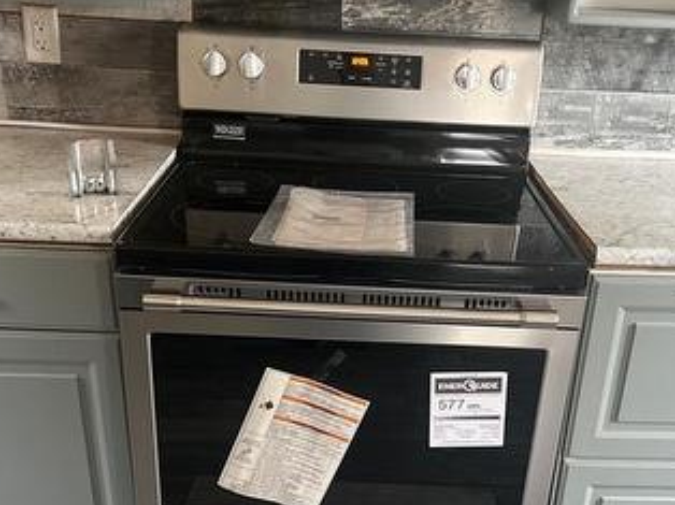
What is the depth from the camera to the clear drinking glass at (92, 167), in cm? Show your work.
Edge pixels: (92, 138), (92, 195)
True size across the line of sight ≈ 9.9 cm
Size in the image = 195 - 138 = 57 px
Focal length ≈ 790 px
Distance = focal length × true size / size in the image = 790 × 9.9 / 57 = 137.2 cm
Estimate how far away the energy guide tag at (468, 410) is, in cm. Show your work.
Edge pixels: (429, 409), (506, 409)
True size across the line of sight ≈ 13.0 cm
Size in the image = 506 - 429 = 77 px
Distance = focal length × true size / size in the image = 790 × 13.0 / 77 = 133.4 cm
